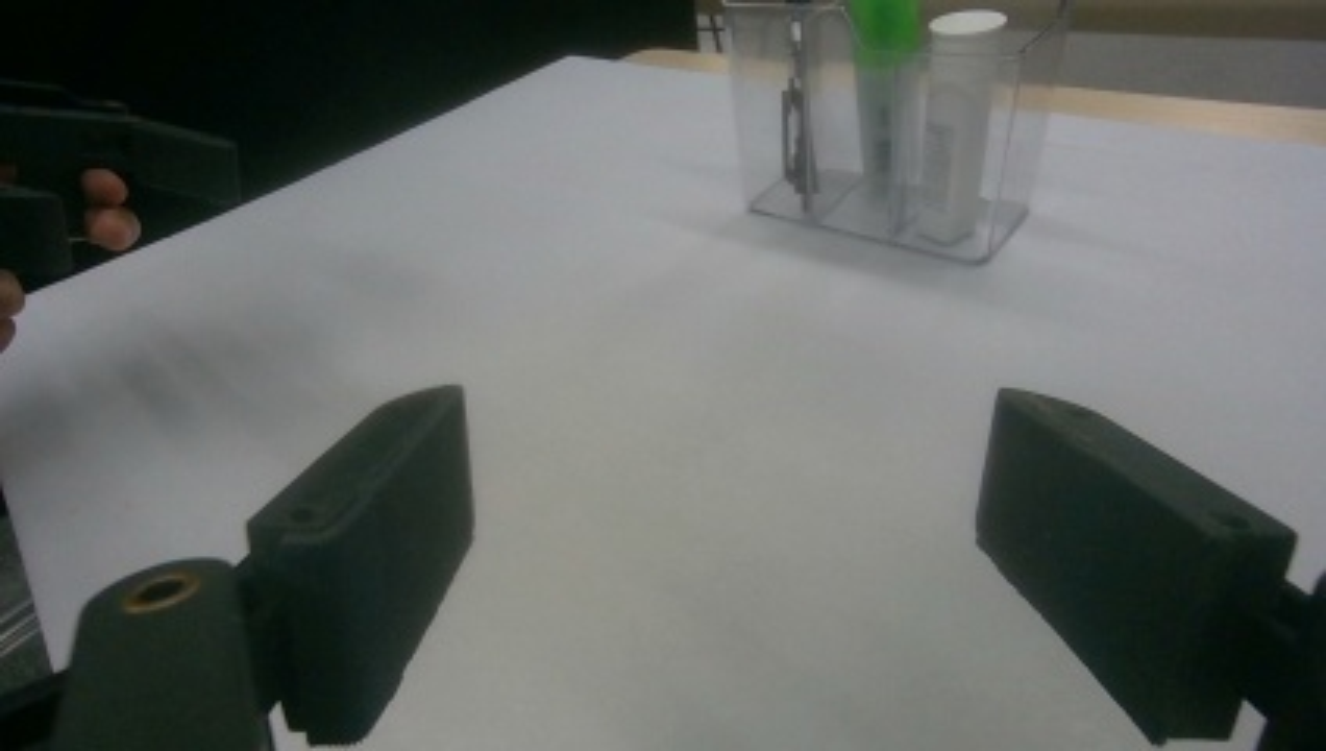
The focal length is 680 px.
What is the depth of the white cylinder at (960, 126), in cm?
25.4
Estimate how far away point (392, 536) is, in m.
0.07
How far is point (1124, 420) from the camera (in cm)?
21.9
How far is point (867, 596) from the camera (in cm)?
18.8
